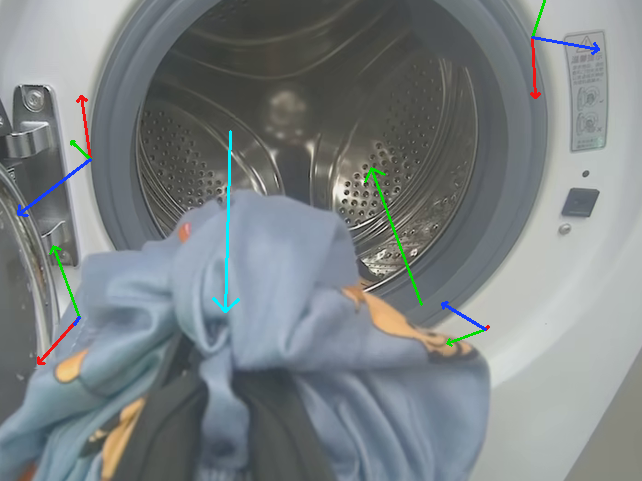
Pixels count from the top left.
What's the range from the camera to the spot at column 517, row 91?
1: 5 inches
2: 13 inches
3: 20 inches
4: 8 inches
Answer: 2
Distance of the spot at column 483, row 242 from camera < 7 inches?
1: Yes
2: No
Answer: 2
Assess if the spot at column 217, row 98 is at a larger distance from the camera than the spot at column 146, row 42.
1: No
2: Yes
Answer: 2
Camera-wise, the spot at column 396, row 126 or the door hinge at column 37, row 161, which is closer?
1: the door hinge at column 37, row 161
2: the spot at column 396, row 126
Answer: 1
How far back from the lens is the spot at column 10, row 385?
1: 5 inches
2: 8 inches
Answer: 2
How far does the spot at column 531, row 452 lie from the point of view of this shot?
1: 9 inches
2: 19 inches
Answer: 2
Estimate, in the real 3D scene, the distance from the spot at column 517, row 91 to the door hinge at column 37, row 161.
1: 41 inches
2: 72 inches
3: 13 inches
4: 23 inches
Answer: 3
